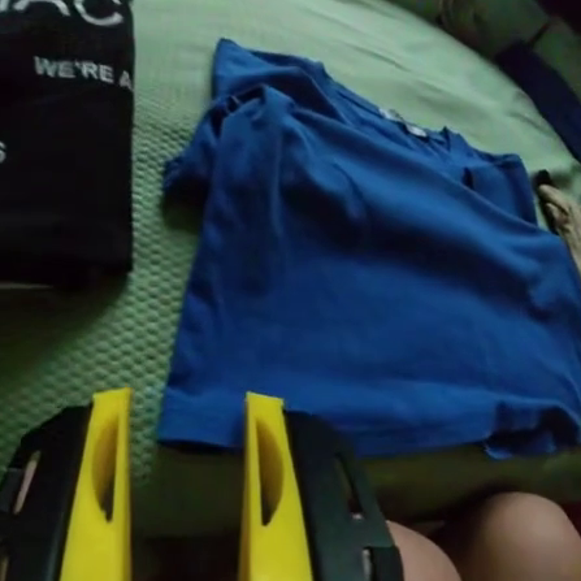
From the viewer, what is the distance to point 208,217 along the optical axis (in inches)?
12.24

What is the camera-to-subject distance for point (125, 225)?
0.27 meters

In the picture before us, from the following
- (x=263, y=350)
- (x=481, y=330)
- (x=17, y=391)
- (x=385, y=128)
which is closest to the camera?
(x=17, y=391)

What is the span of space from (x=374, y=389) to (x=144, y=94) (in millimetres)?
386

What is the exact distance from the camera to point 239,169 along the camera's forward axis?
1.080 feet

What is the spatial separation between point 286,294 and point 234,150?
13.9cm

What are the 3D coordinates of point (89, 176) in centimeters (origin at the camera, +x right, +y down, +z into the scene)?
(-13.9, -9.4, 24.6)

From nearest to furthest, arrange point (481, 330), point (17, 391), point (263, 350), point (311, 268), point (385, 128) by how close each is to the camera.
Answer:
1. point (17, 391)
2. point (263, 350)
3. point (311, 268)
4. point (481, 330)
5. point (385, 128)

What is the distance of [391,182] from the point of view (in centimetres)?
45.2

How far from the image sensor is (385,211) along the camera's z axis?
41.0 centimetres

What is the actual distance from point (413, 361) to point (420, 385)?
24 millimetres

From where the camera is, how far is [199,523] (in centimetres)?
25.6

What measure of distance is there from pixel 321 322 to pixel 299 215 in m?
0.10

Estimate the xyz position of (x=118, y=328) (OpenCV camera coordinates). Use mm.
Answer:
(-130, 24, 261)

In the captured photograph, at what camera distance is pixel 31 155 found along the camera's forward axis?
21.5 centimetres

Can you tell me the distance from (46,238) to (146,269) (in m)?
0.09

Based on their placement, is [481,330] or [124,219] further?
[481,330]

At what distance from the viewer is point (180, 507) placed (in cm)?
24.9

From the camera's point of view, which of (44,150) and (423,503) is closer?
(44,150)

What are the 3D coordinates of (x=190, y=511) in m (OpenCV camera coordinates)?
(-0.078, 0.179, 0.253)

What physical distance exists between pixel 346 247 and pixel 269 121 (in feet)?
0.47

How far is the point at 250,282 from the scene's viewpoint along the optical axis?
315mm

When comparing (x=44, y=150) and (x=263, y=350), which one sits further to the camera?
(x=263, y=350)
